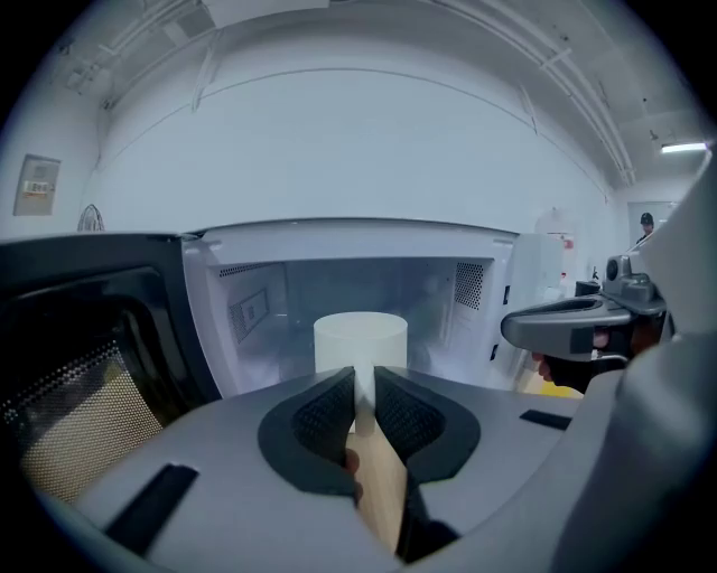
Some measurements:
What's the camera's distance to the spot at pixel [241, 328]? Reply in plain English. 0.203 m or so.
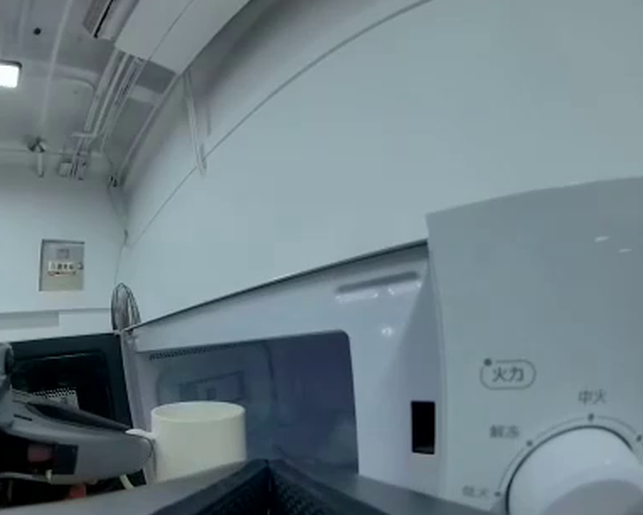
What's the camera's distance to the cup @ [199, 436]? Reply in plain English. 0.134 m or so.
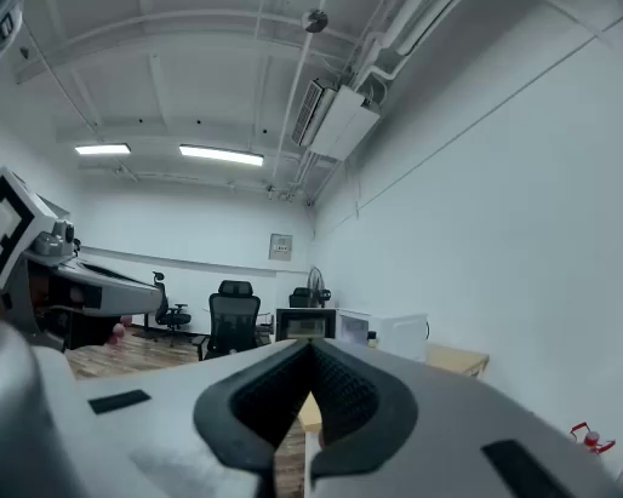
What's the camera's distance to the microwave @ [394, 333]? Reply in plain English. 0.671 m or so.
